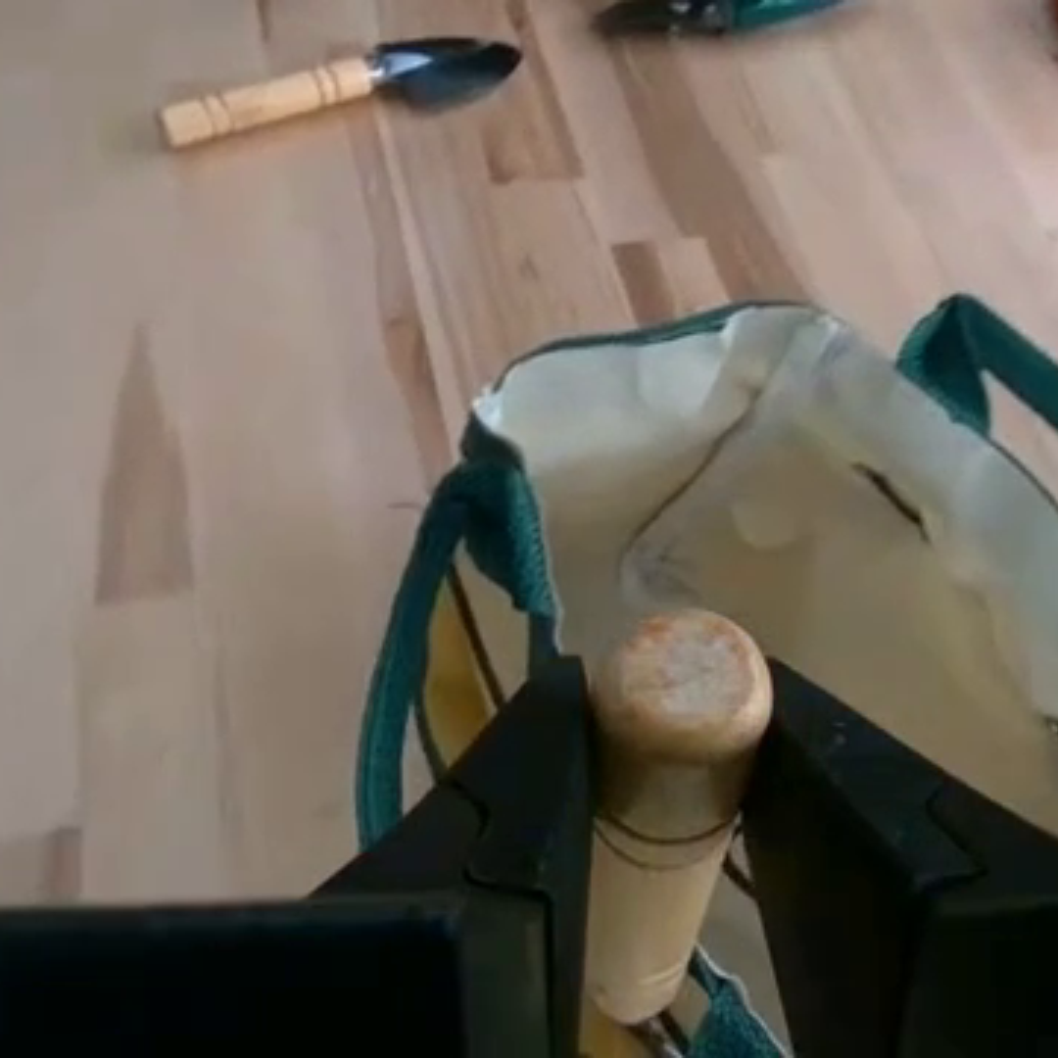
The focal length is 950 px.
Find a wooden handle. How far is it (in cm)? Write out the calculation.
Pixel: (230, 113)
Opposite edges: (162, 130), (370, 75)
Size in the image = sqrt((370 - 162)^2 + (130 - 75)^2) = 215 px
Real size ≈ 9.4 cm
Distance from the camera = focal length * real size / size in the image = 950 * 9.4 / 215 = 41.5 cm
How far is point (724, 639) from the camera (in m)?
0.090
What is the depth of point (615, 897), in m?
0.108
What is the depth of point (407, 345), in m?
0.380
